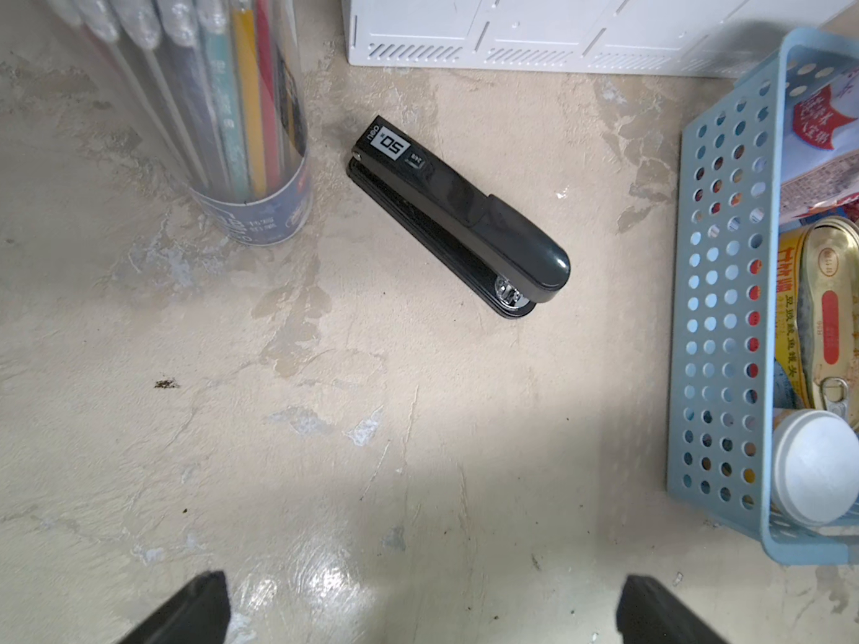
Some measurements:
Question: What is the Euclidean distance from the gripper fingertips to the flat gold oval tin at pixel (835, 322) (cm)?
Answer: 37.2 cm.

Question: Could you work out how far sideways the hand has to go to line up with the light blue basket at pixel (710, 322) (cm)?
Answer: 19.5 cm to the right, approximately.

